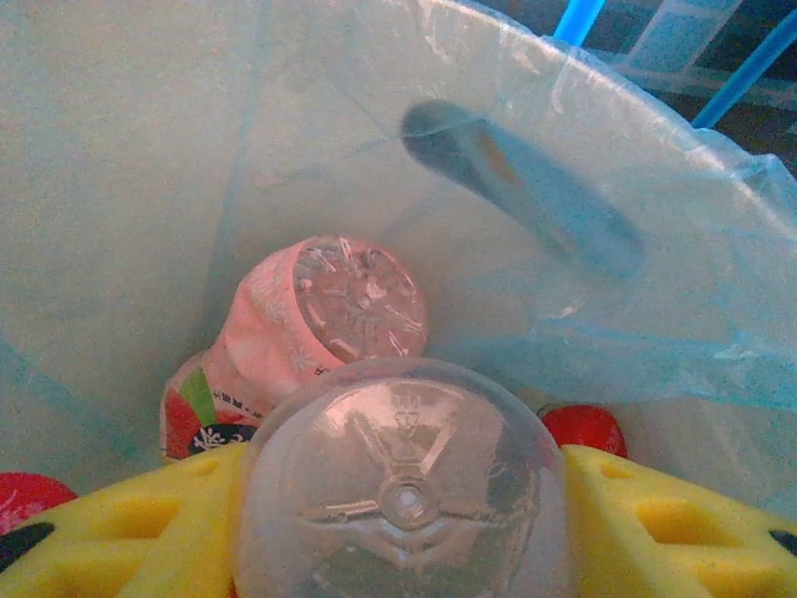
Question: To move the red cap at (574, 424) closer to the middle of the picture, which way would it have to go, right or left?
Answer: left

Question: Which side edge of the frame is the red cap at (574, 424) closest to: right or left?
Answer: right

